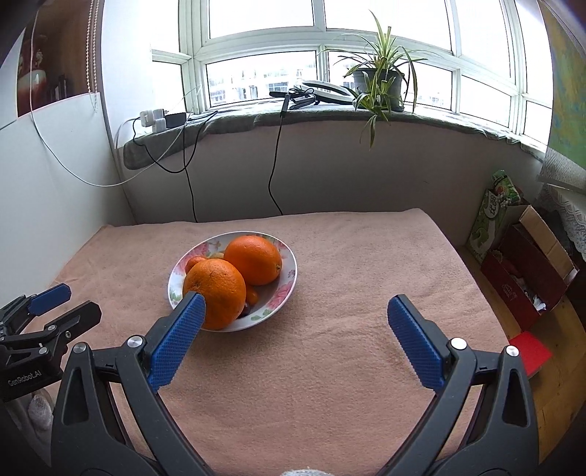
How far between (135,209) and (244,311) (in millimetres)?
605

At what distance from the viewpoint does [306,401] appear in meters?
0.166

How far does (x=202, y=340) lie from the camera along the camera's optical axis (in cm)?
22.6

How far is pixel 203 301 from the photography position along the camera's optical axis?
107mm

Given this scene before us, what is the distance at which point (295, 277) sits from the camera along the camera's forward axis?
0.879 ft

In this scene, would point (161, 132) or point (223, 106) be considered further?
point (223, 106)

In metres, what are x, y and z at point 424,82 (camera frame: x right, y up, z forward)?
(0.827, 0.951, 1.023)

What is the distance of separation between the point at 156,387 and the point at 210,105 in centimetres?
141.9

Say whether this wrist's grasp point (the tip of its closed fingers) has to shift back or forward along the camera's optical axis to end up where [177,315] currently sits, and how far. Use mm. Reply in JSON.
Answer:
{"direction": "back", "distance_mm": 47}

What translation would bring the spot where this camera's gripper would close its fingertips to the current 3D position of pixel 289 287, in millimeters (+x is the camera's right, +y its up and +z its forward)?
(-7, -29, 129)

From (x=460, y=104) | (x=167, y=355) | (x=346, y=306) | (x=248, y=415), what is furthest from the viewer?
(x=460, y=104)

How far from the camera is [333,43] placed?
873 millimetres

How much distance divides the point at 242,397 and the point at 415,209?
0.462m

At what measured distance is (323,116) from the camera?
18.34 inches

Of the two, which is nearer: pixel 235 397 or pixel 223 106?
pixel 235 397

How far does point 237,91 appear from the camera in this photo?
1.101 meters

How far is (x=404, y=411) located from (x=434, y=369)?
0.158 m

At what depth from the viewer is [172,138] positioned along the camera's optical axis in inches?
18.92

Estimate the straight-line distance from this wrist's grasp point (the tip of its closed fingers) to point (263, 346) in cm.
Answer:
13.2

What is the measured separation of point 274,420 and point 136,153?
0.675 meters

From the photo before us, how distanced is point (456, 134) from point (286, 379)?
67.0cm

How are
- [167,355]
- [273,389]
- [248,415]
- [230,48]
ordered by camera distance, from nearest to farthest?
[167,355] → [248,415] → [273,389] → [230,48]

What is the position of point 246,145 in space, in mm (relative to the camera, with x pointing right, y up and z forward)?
(-115, 203, 496)

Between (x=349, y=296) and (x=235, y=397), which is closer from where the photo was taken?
(x=235, y=397)

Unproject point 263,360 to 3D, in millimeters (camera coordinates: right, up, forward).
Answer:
(-32, -134, 206)

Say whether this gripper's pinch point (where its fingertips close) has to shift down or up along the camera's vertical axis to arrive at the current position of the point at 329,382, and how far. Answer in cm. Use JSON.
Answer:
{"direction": "down", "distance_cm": 11.1}

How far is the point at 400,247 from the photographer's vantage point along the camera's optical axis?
1.121 feet
